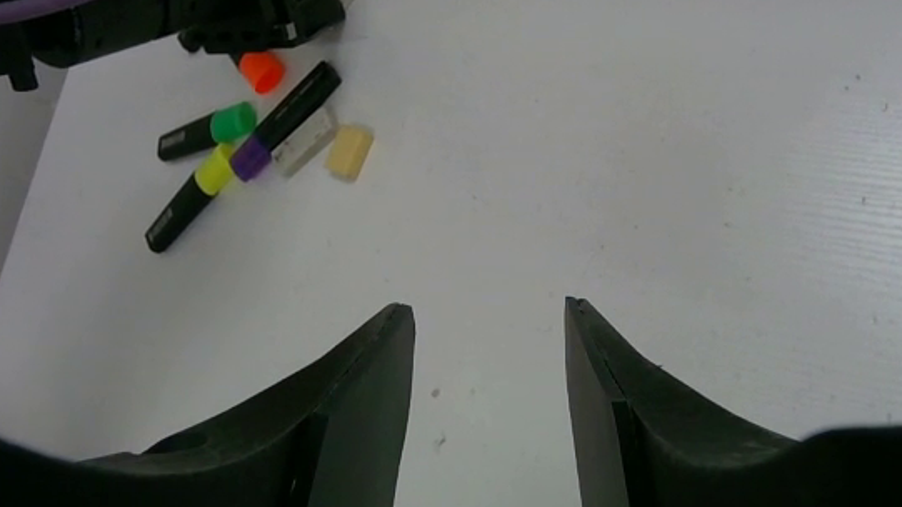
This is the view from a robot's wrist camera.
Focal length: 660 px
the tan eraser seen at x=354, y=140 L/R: Left
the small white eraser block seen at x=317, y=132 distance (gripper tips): 339mm
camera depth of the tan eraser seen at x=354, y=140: 433mm
